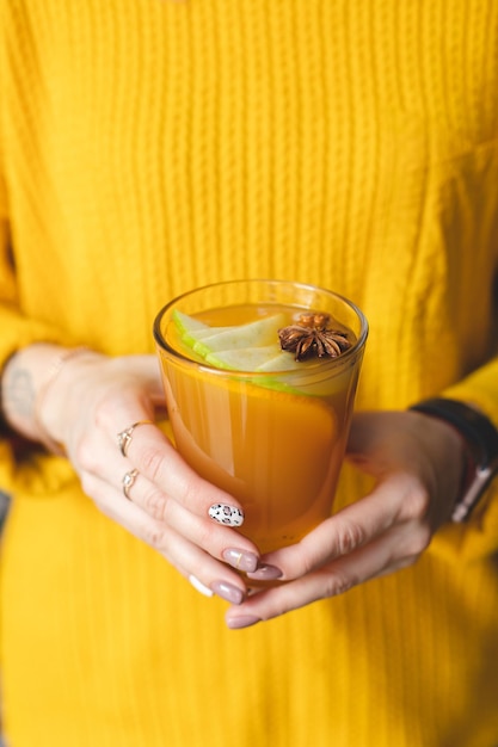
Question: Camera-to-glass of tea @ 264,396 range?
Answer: Approximately 0.392 m.

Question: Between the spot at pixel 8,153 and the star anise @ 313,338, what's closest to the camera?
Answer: The star anise @ 313,338.

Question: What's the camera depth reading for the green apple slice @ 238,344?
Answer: Approximately 0.408 m.

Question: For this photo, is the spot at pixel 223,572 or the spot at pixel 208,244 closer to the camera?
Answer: The spot at pixel 223,572.

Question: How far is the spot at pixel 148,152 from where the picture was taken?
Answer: Approximately 0.527 m.

